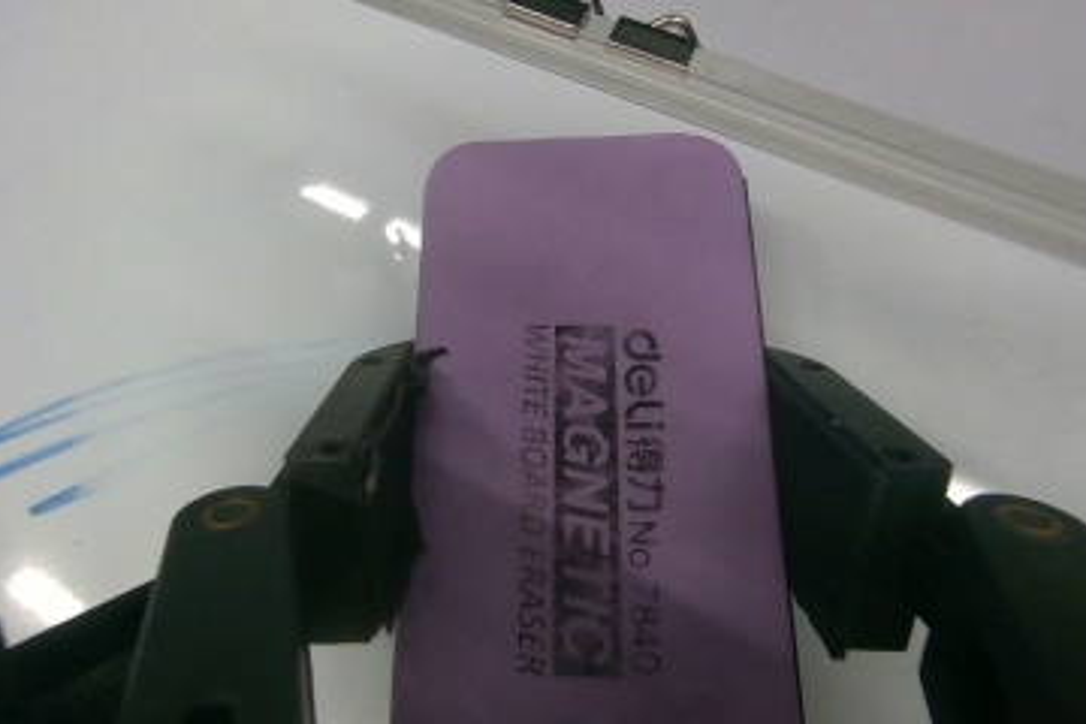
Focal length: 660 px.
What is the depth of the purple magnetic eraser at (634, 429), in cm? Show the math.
Physical size ≈ 4.4 cm
Endpoints: (417, 429), (767, 429)
Size in the image = 767 - 417 = 350 px
Distance from the camera = focal length · physical size / size in the image = 660 · 4.4 / 350 = 8.3 cm
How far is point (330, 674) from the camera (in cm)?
10.4
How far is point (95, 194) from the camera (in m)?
0.139
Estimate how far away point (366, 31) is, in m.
0.149
